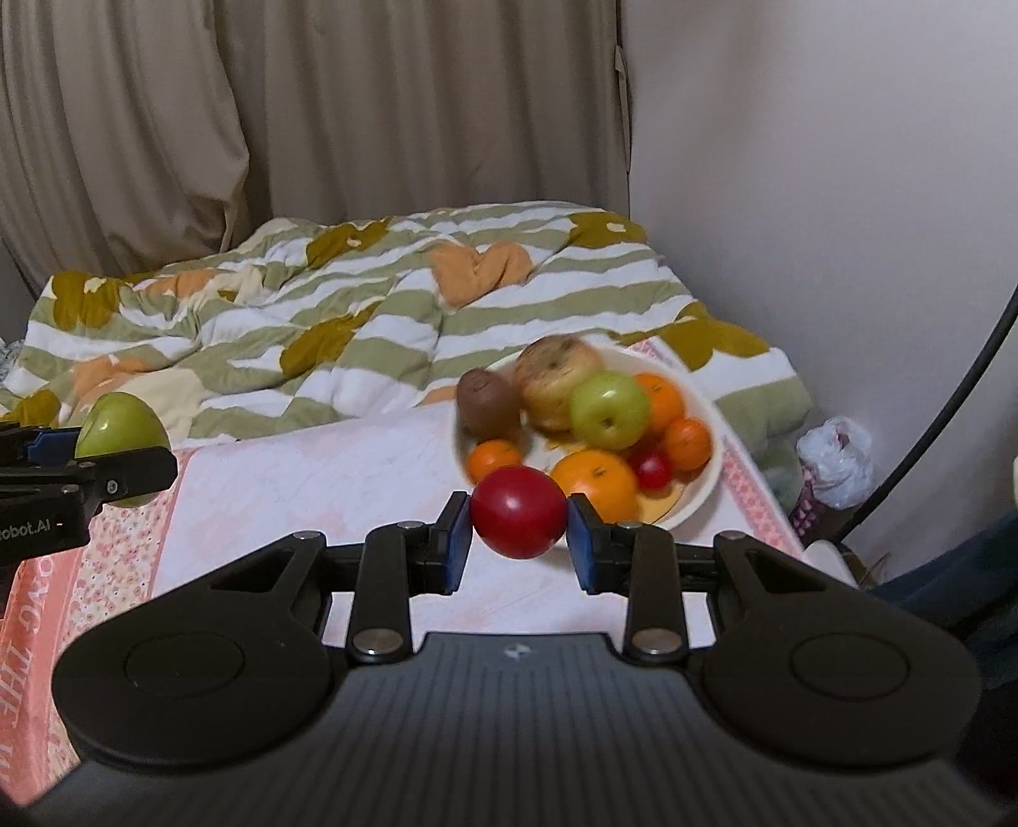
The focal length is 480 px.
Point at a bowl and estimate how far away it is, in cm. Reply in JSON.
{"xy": [539, 449], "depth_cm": 35.6}
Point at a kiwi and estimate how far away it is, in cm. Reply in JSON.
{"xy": [485, 397], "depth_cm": 31.9}
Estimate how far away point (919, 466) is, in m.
0.52
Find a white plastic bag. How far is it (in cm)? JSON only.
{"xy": [832, 451], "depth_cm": 65.2}
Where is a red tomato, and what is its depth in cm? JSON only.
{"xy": [517, 506], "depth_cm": 12.7}
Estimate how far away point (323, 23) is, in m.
0.93
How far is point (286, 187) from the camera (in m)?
1.21
